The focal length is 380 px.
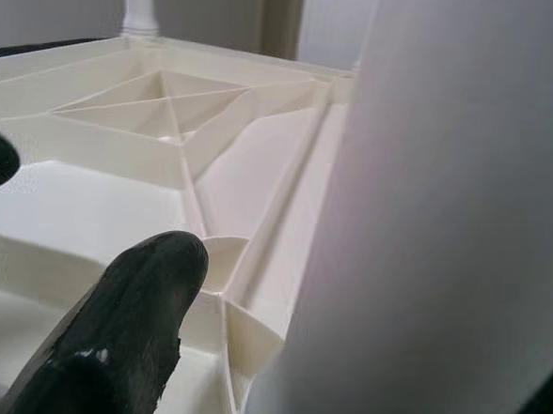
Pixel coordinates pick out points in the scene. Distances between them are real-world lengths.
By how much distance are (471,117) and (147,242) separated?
0.07 meters

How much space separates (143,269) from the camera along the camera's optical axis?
0.239ft

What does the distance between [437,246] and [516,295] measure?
0.041 ft

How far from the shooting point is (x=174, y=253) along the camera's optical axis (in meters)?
0.08

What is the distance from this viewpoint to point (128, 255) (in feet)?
0.26

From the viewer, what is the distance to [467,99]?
0.04m

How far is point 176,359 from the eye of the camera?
0.249 feet

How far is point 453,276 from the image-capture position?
0.167 feet

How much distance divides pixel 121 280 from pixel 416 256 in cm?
5.1

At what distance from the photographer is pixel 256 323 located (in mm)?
115

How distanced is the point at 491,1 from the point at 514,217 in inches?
0.95

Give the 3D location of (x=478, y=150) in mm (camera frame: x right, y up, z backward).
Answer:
(23, 7, -44)

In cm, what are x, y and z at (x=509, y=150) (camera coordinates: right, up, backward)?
(2.7, 0.6, -4.3)

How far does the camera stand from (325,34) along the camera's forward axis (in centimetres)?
56.5

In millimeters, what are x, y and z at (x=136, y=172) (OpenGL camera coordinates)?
(-83, 21, -227)

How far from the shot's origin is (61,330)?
6.2cm
